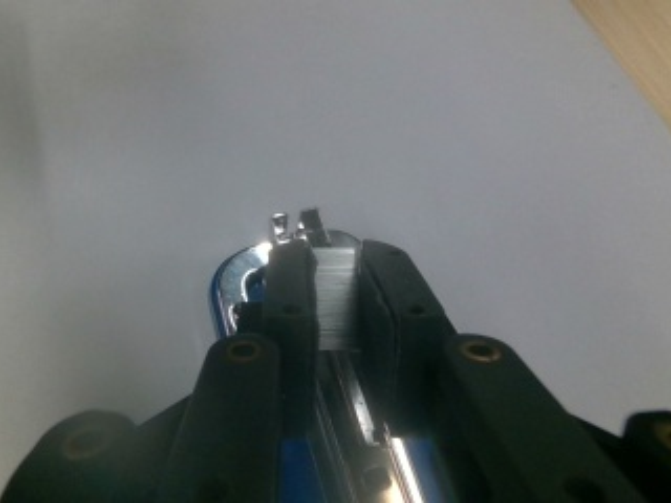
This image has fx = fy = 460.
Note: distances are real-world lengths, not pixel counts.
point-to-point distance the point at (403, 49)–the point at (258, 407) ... 21.1 cm
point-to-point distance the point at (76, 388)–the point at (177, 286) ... 4.6 cm
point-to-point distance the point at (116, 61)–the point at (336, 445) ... 19.3 cm
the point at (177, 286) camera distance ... 15.8 cm
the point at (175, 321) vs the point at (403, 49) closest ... the point at (175, 321)
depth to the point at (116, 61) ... 20.0 cm
